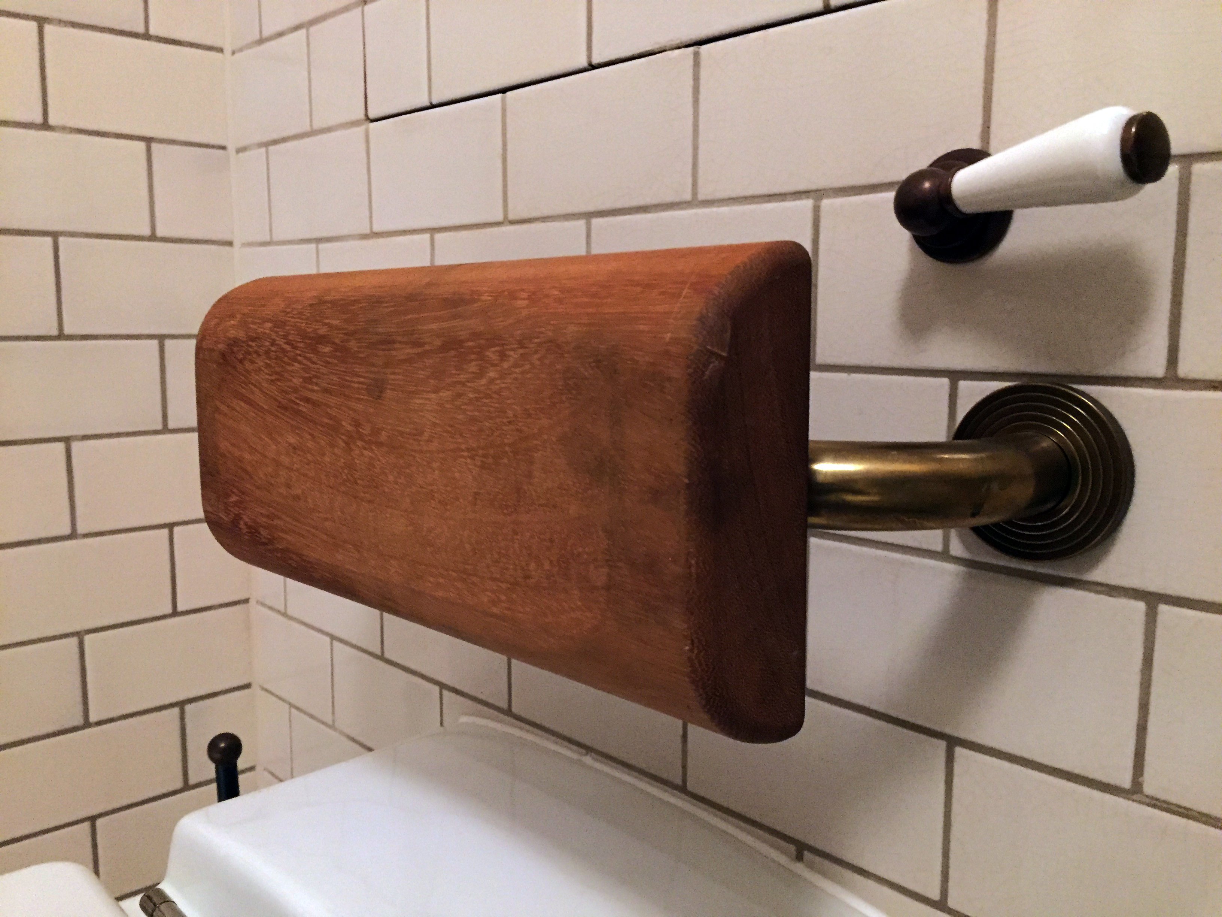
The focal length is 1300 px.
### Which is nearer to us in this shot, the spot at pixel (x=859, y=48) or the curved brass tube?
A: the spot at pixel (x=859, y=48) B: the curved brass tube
B: the curved brass tube

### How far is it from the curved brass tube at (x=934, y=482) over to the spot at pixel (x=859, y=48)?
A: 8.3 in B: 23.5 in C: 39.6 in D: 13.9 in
A: 8.3 in

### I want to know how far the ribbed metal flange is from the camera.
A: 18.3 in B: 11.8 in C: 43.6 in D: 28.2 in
A: 18.3 in

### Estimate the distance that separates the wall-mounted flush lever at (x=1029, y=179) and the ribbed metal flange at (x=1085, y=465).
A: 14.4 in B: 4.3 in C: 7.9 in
B: 4.3 in

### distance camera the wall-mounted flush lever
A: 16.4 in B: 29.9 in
A: 16.4 in

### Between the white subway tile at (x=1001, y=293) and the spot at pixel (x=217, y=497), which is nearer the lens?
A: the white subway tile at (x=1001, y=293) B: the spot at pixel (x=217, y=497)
A: the white subway tile at (x=1001, y=293)

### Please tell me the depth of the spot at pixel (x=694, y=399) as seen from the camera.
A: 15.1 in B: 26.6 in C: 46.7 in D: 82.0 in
A: 15.1 in

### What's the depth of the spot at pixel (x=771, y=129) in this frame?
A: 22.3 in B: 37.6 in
A: 22.3 in

